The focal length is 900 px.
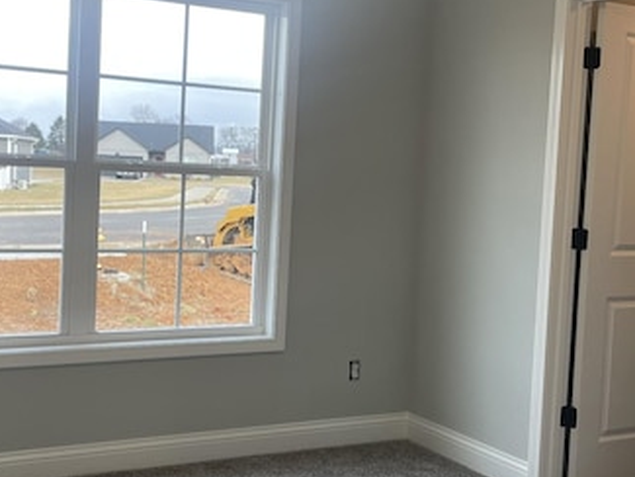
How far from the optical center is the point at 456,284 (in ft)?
14.7

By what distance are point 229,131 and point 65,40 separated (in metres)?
0.86

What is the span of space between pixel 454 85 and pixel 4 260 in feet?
7.47

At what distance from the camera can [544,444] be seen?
13.0 ft

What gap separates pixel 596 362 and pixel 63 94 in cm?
258

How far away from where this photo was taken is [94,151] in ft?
12.7

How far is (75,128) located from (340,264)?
1461 millimetres

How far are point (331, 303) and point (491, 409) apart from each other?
2.97 feet

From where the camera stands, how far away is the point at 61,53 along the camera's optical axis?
378cm

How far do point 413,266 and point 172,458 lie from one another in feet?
5.12

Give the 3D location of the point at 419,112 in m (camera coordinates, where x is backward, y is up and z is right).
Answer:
(-4.64, 0.64, 0.51)

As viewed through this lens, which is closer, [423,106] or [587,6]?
[587,6]

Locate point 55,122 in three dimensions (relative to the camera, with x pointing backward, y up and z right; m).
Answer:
(-3.79, 0.50, -1.12)

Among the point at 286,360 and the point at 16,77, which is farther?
the point at 286,360

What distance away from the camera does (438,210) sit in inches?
180

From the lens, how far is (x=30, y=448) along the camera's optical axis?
3.76 m

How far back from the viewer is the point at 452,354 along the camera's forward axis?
450 cm

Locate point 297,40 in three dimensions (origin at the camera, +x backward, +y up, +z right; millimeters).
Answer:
(-4245, 933, -94)

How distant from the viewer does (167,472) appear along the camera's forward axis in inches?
157

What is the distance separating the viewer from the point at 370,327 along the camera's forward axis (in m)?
4.59
